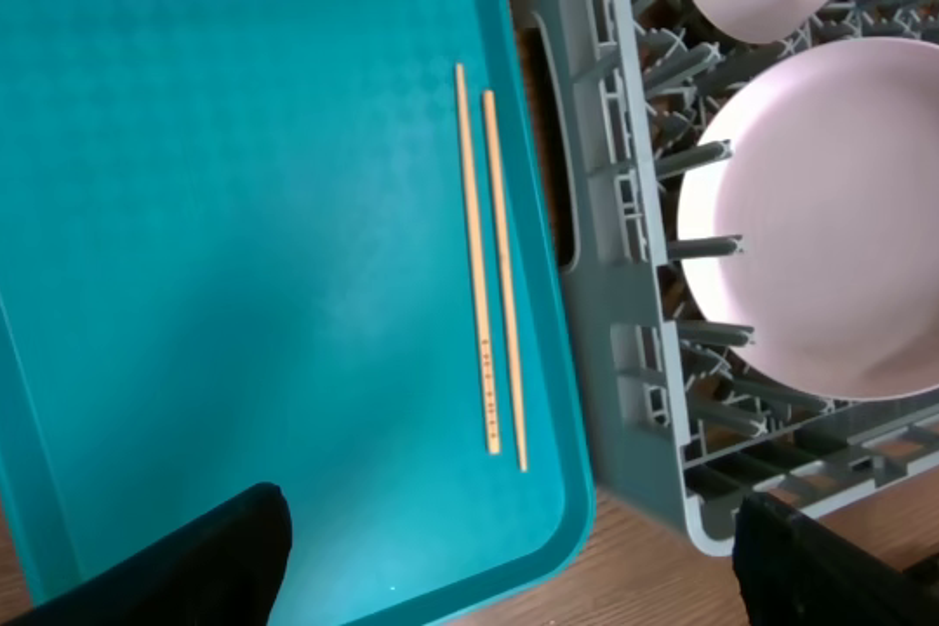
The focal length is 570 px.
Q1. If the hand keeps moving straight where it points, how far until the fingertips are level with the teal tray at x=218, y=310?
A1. 20.3 cm

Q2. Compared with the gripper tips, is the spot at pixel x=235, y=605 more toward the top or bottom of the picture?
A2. bottom

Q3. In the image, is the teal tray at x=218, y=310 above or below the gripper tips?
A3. above

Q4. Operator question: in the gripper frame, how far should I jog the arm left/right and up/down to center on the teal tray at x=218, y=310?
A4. left by 16.0 cm; down by 6.0 cm

